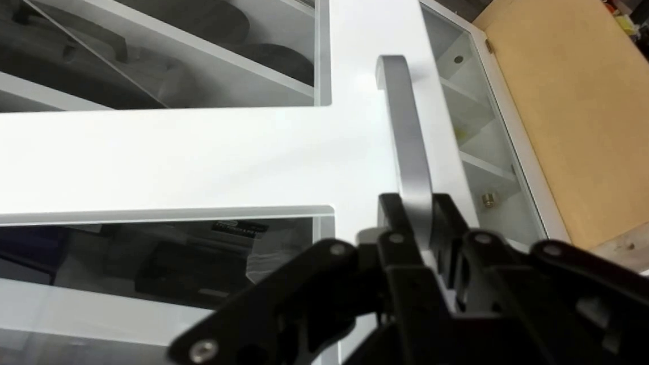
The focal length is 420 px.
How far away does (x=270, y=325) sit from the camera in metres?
0.091

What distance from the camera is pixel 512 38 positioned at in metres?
1.238

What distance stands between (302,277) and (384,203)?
5.9 centimetres

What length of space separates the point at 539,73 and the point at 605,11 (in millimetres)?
197

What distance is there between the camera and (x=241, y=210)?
0.618ft

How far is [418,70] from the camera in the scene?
0.238 m

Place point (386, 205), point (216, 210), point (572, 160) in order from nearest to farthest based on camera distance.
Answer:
point (386, 205)
point (216, 210)
point (572, 160)

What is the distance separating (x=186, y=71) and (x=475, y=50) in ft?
2.996

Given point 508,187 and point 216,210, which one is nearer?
point 216,210

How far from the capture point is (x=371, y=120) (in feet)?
0.707

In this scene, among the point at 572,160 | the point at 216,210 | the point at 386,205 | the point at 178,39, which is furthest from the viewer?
the point at 572,160

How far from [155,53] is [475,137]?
87.3 cm

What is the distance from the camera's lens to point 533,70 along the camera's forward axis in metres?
1.127

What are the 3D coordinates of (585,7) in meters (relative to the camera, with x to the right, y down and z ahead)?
(0.662, -0.446, 1.028)

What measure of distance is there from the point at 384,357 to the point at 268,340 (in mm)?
24

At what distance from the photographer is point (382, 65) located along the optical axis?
207mm

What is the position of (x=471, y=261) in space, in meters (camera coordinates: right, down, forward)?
(0.043, 0.023, 0.119)

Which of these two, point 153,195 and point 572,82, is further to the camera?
point 572,82

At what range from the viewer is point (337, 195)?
19.0 cm

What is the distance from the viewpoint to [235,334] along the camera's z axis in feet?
0.290

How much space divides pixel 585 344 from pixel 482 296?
0.036 m

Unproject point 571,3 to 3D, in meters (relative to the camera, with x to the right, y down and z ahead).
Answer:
(0.654, -0.475, 1.073)

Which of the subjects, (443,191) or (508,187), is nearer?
(443,191)
